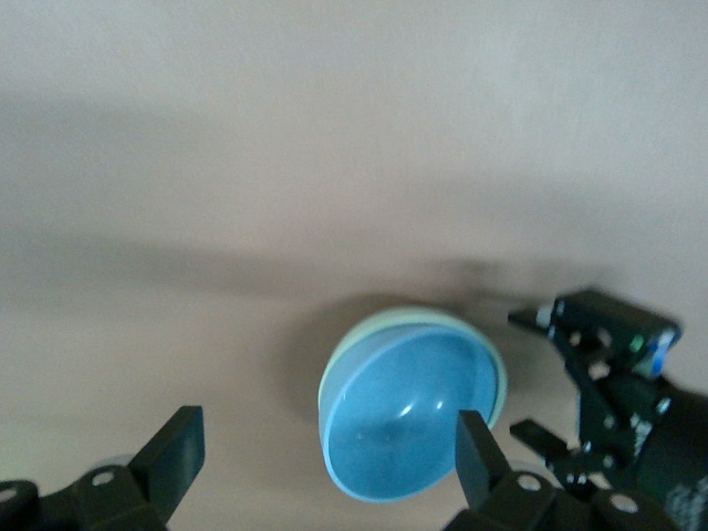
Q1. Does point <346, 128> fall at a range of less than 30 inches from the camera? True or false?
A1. True

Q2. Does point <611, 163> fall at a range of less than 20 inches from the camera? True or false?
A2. True

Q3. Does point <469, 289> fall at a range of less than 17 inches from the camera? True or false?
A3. True

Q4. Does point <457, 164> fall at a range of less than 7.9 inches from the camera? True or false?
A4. False

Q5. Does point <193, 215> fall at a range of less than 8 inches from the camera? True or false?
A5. False

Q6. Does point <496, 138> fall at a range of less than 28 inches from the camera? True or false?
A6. True

